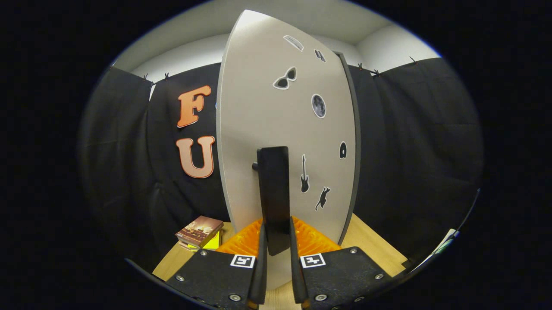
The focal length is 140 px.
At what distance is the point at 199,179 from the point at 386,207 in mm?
1363

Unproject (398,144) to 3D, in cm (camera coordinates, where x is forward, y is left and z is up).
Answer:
(76.0, -86.8, 14.0)

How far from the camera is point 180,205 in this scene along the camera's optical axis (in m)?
0.727

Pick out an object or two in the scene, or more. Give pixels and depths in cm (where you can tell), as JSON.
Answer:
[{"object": "wooden table", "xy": [371, 245]}, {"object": "black bar handle", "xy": [273, 193], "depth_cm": 13.2}, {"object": "shoe cabinet door", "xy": [267, 120], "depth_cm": 15.9}]

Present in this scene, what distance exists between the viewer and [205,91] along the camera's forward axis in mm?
677

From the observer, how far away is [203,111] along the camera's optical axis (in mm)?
685

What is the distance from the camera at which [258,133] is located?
152 mm

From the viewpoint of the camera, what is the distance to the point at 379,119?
82.0cm

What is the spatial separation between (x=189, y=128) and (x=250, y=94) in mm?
758

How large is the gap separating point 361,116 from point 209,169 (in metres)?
1.061

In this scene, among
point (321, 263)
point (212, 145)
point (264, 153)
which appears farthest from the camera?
point (212, 145)

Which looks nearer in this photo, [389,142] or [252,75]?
[252,75]

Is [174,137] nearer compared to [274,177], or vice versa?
[274,177]

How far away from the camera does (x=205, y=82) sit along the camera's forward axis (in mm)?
675

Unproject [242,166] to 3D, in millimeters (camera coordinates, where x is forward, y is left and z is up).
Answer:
(141, 39, -7)

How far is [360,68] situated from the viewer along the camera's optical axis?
789 millimetres

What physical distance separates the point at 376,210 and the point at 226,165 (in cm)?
117.4

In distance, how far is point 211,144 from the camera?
691mm
